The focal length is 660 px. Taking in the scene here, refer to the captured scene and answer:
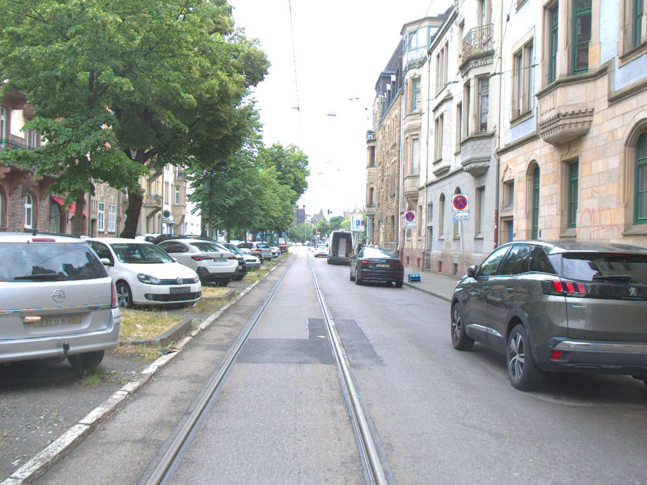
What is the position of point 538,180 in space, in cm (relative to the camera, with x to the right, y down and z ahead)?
(669, -185, 2070)

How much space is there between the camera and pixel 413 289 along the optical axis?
24.2m

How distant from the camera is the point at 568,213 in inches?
708

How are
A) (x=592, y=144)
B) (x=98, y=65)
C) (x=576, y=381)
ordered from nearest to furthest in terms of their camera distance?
(x=576, y=381) → (x=98, y=65) → (x=592, y=144)

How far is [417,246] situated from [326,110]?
10.0 m

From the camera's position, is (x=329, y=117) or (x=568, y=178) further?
(x=329, y=117)

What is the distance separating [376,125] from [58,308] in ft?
195

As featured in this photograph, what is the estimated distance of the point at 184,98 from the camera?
13431 mm

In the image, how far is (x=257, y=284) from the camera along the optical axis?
23.6 m

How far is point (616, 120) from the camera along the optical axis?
14.9m

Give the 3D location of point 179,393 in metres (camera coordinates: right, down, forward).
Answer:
(-1.42, 1.43, 6.56)

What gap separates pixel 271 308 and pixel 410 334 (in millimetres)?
4885

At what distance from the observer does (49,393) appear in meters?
6.24

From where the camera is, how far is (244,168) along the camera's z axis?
1442 inches

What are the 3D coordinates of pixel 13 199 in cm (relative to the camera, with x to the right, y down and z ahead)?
(-1608, -215, 3434)

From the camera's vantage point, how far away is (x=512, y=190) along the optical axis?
76.6 feet

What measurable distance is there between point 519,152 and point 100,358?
56.3ft

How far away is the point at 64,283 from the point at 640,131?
40.3ft

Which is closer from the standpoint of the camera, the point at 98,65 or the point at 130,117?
the point at 98,65

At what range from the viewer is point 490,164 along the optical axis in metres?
24.9

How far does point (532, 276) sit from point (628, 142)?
863 cm

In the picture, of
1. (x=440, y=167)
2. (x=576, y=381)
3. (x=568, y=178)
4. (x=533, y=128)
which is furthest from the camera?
(x=440, y=167)

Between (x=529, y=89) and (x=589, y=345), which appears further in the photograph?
(x=529, y=89)
